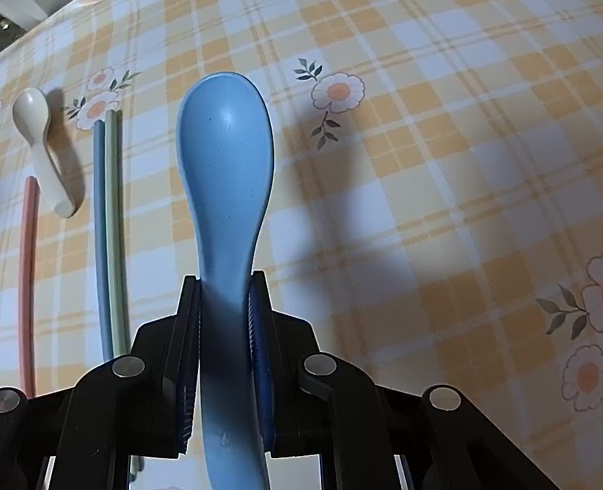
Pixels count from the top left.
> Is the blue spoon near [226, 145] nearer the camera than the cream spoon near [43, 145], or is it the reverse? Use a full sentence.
Of the blue spoon near [226, 145] and the cream spoon near [43, 145], the camera is closer to the blue spoon.
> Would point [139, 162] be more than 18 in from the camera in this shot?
No
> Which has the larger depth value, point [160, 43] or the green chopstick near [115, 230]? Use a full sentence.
Between point [160, 43] and the green chopstick near [115, 230], the more distant from the lens is point [160, 43].
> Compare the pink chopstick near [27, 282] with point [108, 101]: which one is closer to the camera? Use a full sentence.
Measured from the camera, the closer of the pink chopstick near [27, 282] and point [108, 101] is the pink chopstick near [27, 282].
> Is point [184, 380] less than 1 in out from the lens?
No
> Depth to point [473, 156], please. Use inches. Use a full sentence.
Point [473, 156] is at a depth of 7 in.
